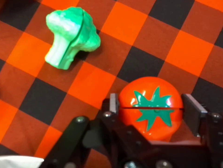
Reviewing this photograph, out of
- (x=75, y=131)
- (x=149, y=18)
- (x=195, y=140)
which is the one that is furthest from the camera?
(x=149, y=18)

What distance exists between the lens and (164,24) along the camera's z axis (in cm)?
19.8

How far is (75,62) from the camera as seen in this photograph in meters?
0.200

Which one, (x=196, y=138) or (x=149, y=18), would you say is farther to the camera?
(x=149, y=18)

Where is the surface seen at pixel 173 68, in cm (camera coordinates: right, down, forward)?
(7.0, -1.8, 19.1)

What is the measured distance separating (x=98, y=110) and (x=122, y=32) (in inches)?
3.67

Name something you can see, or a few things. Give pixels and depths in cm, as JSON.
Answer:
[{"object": "tomato", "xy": [151, 106], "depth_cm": 14.5}]

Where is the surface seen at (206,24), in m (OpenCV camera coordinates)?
(0.110, -0.069, 0.194)

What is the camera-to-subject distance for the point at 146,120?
14.5 cm

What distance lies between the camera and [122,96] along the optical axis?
6.18 inches

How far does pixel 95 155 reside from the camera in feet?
0.610

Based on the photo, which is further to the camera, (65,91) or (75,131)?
(65,91)

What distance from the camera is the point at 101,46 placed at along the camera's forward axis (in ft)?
0.656

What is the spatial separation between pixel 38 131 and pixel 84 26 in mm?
124

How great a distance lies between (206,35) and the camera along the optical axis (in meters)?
0.193

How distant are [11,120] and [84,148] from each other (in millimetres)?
128

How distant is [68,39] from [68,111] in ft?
0.266

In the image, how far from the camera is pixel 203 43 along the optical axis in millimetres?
192
